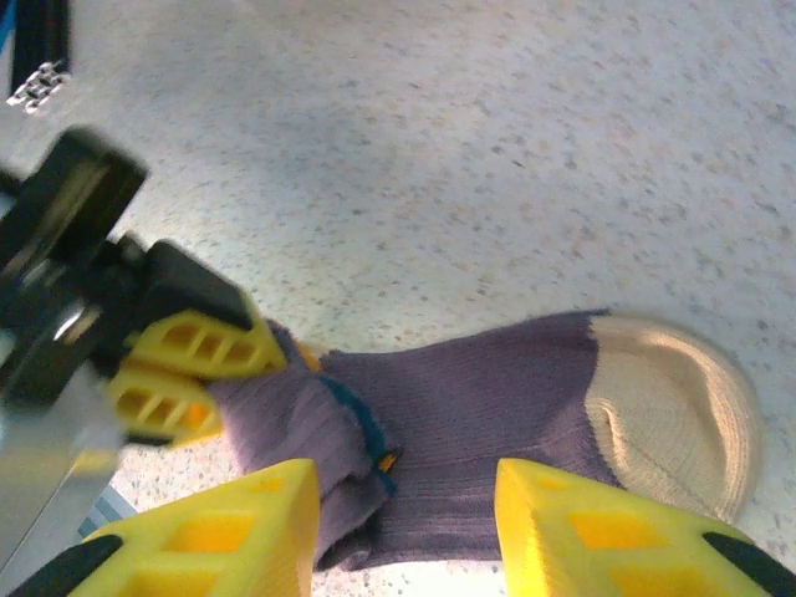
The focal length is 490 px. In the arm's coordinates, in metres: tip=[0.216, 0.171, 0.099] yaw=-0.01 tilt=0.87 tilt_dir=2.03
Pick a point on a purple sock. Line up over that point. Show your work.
Purple sock: at (486, 406)
Where the gripper would land: (529, 467)
Offset right in the picture ≈ -0.013 m
Offset up in the picture ≈ 0.022 m
Picture right, in the arm's axes = (cos(yaw), sin(yaw)) = (cos(-0.01), sin(-0.01)) = (1.000, -0.010)
Picture up, in the arm's axes = (-sin(yaw), cos(yaw)) = (0.010, 1.000)
Move = offset right × picture right + offset up × picture up = -0.013 × (1.000, -0.010) + 0.022 × (0.010, 1.000) = (-0.013, 0.022) m
Goal = tip + move = (0.216, 0.171) + (-0.013, 0.022) = (0.203, 0.193) m
Length of the move = √((-0.013)² + 0.022²) = 0.026 m
Lined up before moving (within 0.02 m)? 0.026 ≥ 0.02, so no
